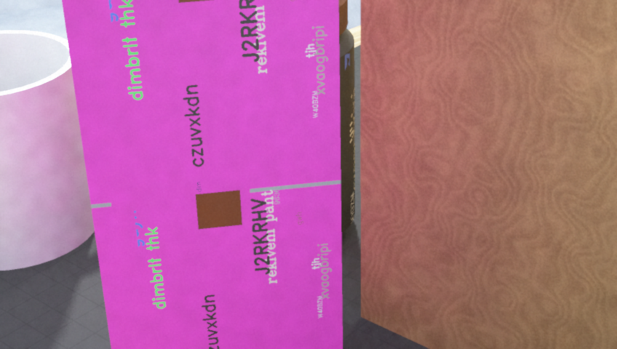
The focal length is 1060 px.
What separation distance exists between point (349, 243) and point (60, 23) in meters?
1.546

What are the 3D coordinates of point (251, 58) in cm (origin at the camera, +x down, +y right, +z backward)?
(-2.8, -1.4, -26.0)

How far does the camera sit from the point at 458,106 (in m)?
0.322

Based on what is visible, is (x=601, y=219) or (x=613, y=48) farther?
(x=601, y=219)

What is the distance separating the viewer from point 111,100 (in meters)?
0.259

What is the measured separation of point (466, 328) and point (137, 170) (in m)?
0.140

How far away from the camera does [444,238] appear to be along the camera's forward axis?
34.7cm

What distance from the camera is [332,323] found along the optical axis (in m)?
0.302

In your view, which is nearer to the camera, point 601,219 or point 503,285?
point 601,219

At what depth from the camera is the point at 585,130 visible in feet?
0.972

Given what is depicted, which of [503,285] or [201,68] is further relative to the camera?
[503,285]

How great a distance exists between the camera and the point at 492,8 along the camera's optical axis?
11.84 inches

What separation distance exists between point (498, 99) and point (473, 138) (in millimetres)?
17

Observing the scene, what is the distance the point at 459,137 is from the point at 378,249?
61 mm

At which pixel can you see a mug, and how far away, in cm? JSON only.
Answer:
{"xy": [39, 153], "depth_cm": 40.7}

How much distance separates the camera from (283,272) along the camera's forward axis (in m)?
0.291

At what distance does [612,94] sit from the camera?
286 millimetres

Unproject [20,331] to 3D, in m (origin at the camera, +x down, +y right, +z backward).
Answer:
(0.058, -0.105, -0.387)
